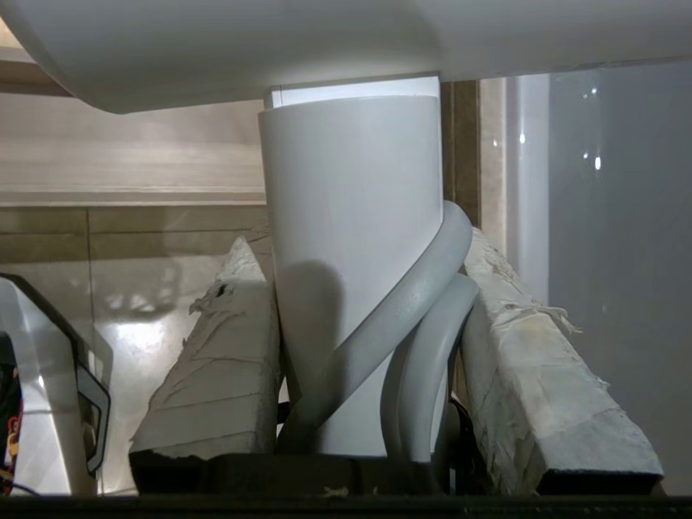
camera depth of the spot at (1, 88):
631 millimeters
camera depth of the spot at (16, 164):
661 millimeters
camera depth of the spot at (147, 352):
968 millimeters
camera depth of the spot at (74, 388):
764 millimeters
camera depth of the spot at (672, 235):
531 millimeters
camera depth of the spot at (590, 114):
568 millimeters
